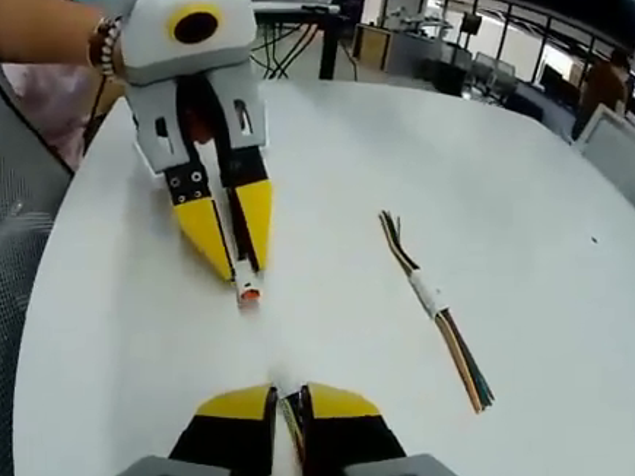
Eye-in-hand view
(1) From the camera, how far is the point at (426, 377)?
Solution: Approximately 5.8 inches.
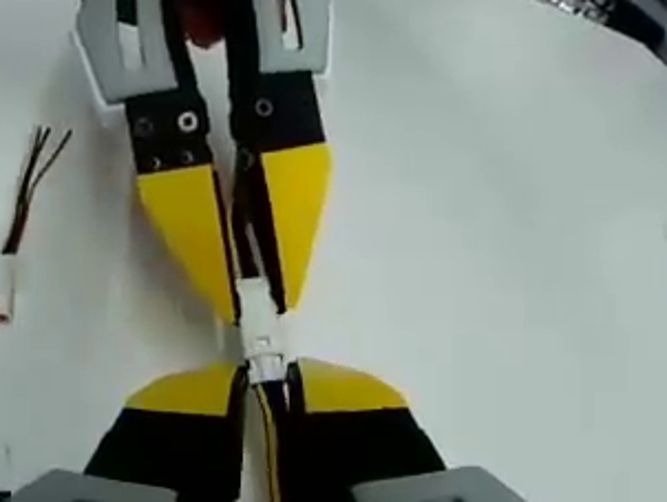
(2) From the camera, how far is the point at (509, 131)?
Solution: Approximately 12.5 inches.
